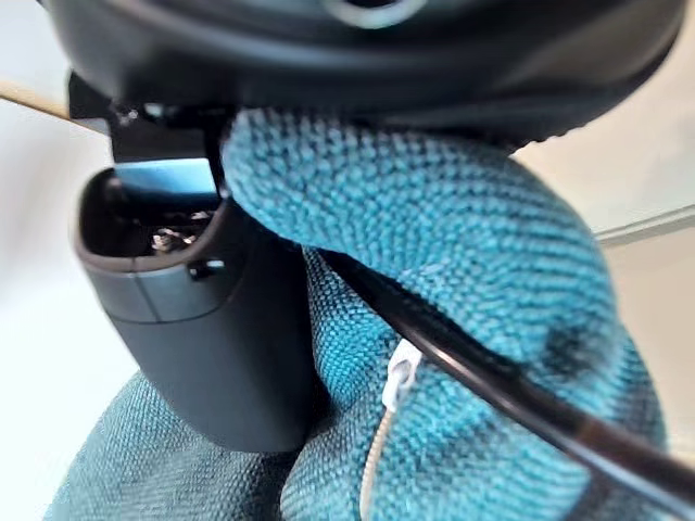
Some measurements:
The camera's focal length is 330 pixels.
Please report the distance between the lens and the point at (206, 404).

0.067 m

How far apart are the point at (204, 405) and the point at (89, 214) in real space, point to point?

0.043 m

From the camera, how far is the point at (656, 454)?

0.049 m

